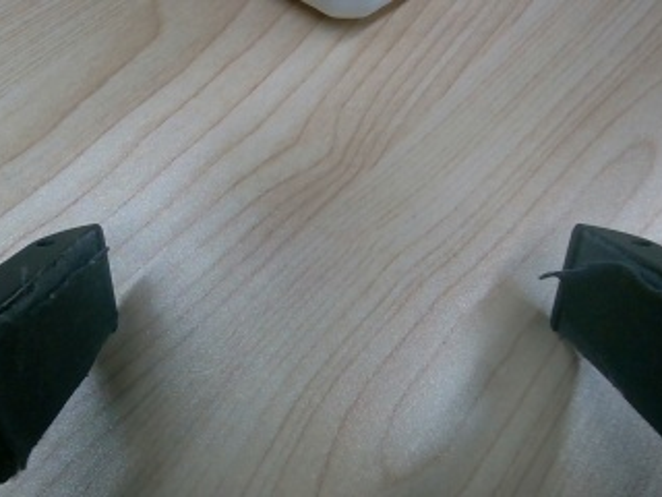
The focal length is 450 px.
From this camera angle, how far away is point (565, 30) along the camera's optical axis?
136mm

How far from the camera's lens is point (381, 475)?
85mm

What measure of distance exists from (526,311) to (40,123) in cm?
12.5

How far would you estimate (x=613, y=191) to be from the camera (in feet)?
0.38

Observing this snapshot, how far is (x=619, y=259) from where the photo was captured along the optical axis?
74 millimetres

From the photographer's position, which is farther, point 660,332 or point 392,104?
point 392,104

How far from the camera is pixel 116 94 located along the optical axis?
0.11m

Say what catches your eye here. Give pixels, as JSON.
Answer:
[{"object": "box", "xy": [346, 7]}]

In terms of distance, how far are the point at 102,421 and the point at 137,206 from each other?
4.7 centimetres

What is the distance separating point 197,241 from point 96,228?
25mm

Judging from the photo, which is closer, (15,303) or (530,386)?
(15,303)

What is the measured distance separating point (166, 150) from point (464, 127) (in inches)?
3.00

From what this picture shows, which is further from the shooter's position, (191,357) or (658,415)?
(191,357)

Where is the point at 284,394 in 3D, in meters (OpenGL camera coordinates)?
(-0.009, -0.029, -0.089)

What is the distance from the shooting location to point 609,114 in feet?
0.41

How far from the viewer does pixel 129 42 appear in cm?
12.0

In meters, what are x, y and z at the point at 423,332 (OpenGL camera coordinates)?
(0.019, -0.018, -0.097)

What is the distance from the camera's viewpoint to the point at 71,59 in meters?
0.12
